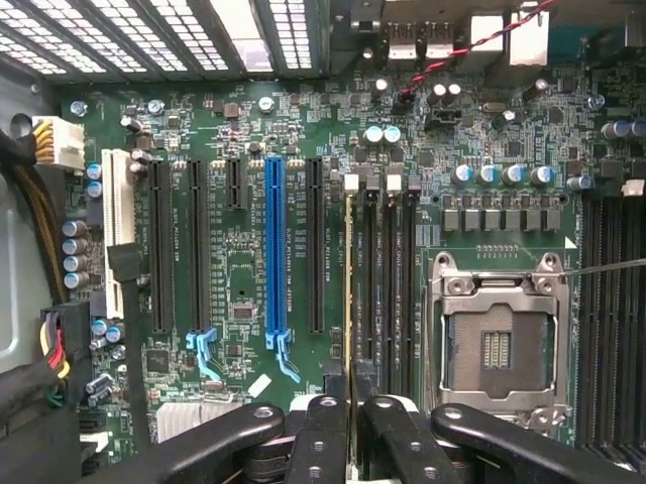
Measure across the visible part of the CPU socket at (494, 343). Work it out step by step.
Physical size ~ 7.4 cm
Edge pixels: (428, 343), (568, 343)
Size in the image = 568 - 428 = 140 px
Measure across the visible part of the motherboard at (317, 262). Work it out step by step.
Physical size ~ 26.7 cm
Edge pixels: (70, 272), (579, 252)
Size in the image = sqrt((579 - 70)**2 + (272 - 252)**2) = 509 px
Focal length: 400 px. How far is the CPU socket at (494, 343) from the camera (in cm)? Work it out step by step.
Depth = focal length * physical size / size in the image = 400 * 7.4 / 140 = 21.1 cm
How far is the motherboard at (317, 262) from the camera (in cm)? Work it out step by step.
Depth = focal length * physical size / size in the image = 400 * 26.7 / 509 = 21.0 cm
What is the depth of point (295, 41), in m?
0.166
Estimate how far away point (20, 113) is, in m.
0.192
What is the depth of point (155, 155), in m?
0.209
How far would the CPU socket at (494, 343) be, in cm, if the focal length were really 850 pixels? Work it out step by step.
Depth = focal length * physical size / size in the image = 850 * 7.4 / 140 = 44.9 cm
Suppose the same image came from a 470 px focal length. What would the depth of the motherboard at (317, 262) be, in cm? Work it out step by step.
Depth = focal length * physical size / size in the image = 470 * 26.7 / 509 = 24.7 cm
